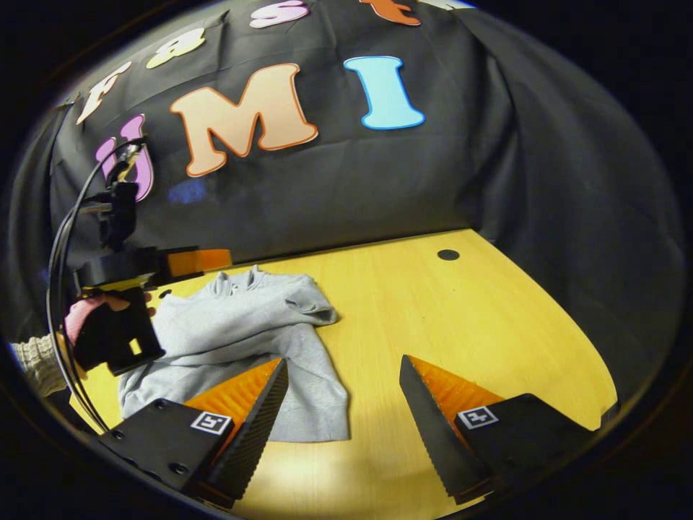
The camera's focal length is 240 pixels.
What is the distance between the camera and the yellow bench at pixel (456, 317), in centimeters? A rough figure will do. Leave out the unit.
35
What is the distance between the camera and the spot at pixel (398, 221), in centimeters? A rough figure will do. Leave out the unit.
64
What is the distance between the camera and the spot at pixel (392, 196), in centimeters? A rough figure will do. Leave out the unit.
61
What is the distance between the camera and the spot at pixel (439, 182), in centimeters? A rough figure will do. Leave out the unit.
60
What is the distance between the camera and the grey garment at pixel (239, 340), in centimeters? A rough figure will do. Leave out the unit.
32
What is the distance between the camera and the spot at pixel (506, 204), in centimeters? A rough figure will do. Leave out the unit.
65
